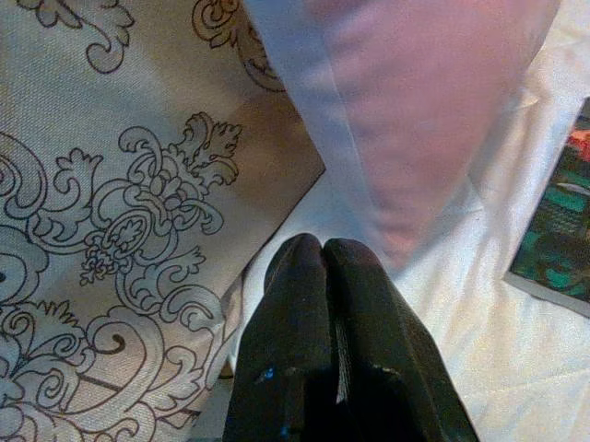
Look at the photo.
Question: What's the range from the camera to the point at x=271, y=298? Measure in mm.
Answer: 72

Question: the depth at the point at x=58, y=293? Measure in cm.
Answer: 24.6

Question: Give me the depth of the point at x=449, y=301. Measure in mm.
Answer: 231

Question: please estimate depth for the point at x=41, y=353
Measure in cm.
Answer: 23.2

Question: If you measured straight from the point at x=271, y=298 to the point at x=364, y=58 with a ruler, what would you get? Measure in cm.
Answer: 12.4

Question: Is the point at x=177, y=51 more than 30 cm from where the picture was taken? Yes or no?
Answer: no

